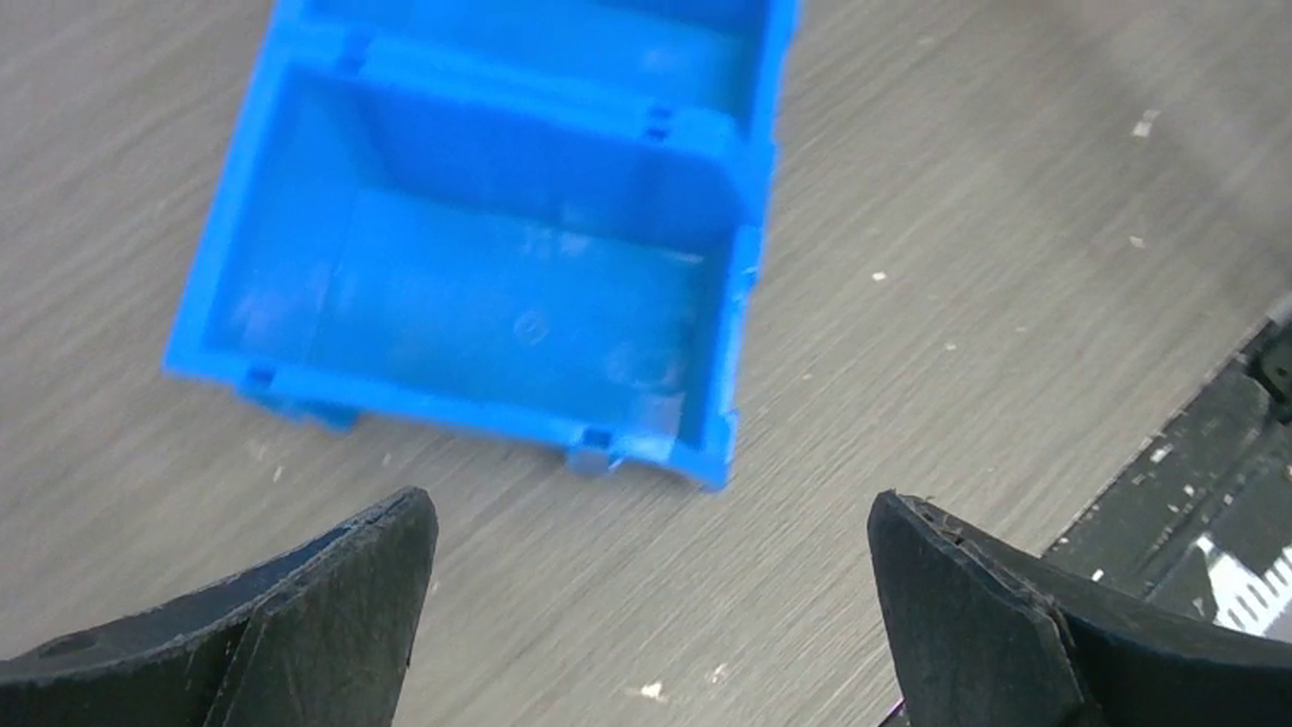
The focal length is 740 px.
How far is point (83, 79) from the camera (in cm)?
41.1
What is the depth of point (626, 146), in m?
0.338
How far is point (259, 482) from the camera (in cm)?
38.7
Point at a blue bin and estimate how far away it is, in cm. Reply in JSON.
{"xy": [465, 292], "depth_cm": 41.9}
